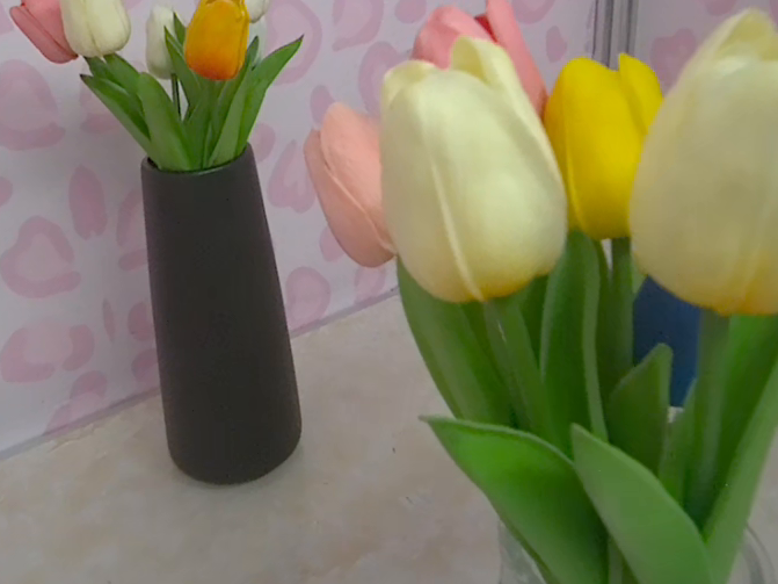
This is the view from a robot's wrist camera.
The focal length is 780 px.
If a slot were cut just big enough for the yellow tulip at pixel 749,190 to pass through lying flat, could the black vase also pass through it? No
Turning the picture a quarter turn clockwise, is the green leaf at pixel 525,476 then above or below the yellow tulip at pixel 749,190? Above
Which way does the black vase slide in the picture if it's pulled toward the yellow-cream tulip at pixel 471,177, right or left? Right
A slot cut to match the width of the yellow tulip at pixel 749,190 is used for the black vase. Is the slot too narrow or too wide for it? Too narrow
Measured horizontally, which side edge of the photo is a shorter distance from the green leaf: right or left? Right
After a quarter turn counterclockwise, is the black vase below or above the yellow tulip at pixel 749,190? Below
